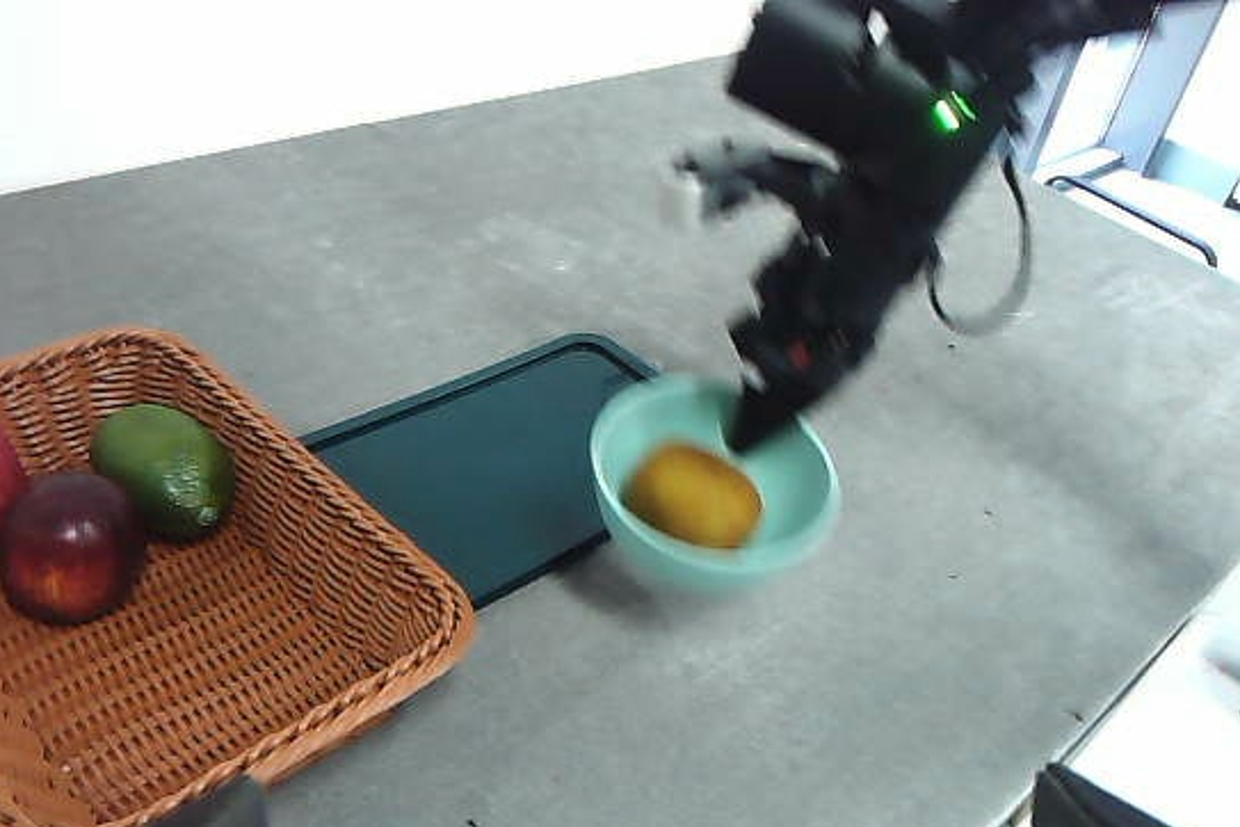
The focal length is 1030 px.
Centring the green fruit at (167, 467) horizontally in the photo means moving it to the right.
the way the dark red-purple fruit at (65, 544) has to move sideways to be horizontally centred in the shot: right.
